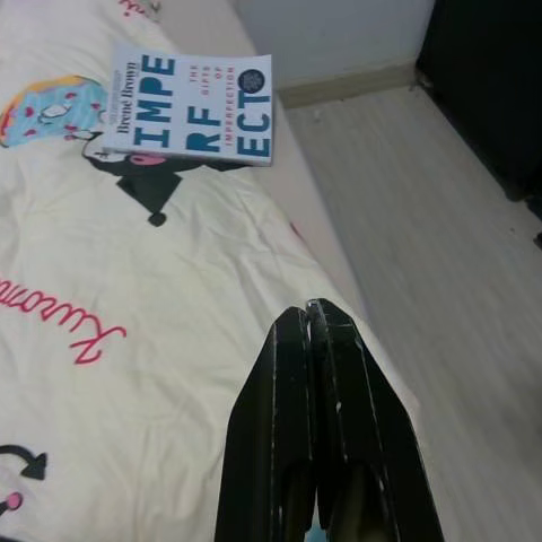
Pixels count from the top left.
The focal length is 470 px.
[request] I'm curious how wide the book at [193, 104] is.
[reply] It's about 195 millimeters across.
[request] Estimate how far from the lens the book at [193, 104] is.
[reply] The camera is 561 millimeters from the book at [193, 104].
